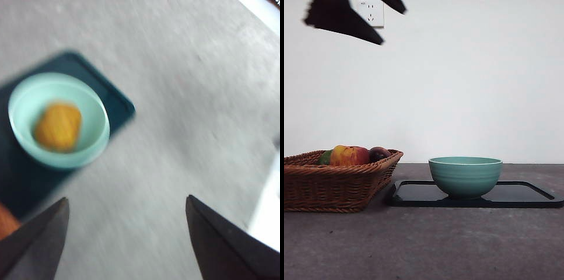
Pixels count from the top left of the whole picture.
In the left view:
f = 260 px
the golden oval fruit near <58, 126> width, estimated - 2.3 inches
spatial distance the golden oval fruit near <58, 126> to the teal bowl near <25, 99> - 2.3 inches
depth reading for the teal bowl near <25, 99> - 13.9 inches
